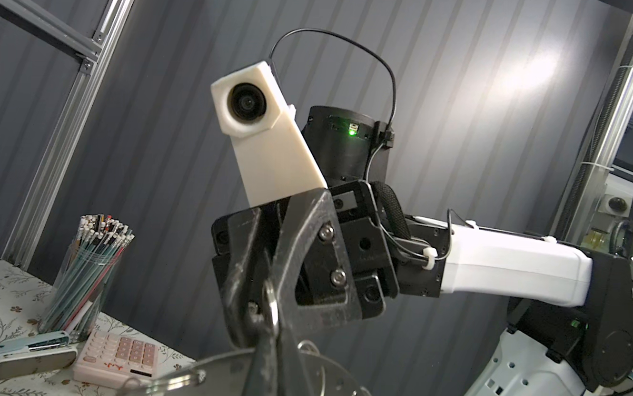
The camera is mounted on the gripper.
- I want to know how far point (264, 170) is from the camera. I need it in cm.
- I'd say 18.0 centimeters.
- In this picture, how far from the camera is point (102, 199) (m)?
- Depth: 0.656 meters.
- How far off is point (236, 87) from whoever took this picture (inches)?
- Approximately 6.6 inches.
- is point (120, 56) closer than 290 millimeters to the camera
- No
